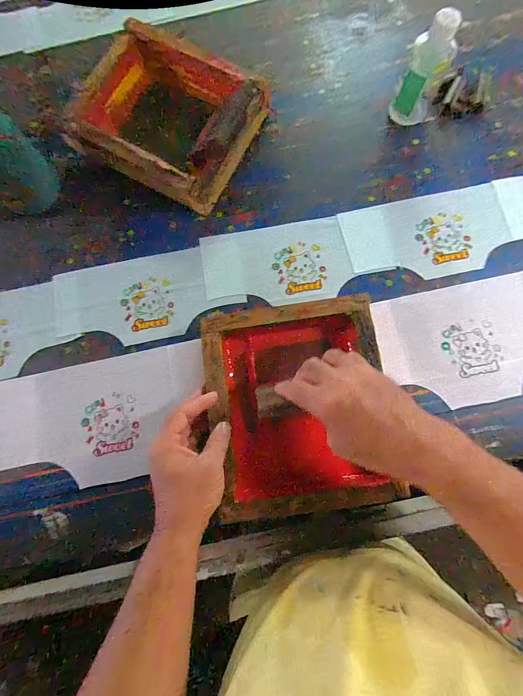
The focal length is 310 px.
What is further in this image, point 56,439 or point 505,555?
point 56,439

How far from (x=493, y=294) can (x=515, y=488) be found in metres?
0.306

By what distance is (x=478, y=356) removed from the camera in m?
0.439

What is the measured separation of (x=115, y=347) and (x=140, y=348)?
0.120 ft

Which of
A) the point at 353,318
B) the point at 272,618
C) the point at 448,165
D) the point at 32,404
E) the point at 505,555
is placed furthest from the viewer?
the point at 448,165

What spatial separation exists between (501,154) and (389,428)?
548 mm

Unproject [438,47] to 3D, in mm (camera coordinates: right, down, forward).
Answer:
(245, -417, 427)

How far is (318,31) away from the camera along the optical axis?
0.589 m

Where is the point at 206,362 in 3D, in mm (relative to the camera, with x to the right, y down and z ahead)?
(-72, 19, 403)

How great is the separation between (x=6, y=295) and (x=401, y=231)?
0.617m

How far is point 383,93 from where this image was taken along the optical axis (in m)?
0.540

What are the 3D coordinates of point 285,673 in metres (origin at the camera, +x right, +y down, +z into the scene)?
(0.020, 0.268, 0.253)

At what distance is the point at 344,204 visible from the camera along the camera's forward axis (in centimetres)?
49.9

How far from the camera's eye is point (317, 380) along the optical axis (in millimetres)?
320

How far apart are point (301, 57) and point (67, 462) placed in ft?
2.612

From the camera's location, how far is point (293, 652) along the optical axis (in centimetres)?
26.6

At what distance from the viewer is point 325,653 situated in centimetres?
25.3

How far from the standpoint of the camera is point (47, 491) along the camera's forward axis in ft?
1.408

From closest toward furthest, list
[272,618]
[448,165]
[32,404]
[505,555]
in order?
[505,555]
[272,618]
[32,404]
[448,165]

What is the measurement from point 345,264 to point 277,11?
21.73 inches

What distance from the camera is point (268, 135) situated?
54.0 cm

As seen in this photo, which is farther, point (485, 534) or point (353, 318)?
point (353, 318)

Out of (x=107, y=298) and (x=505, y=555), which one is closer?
(x=505, y=555)
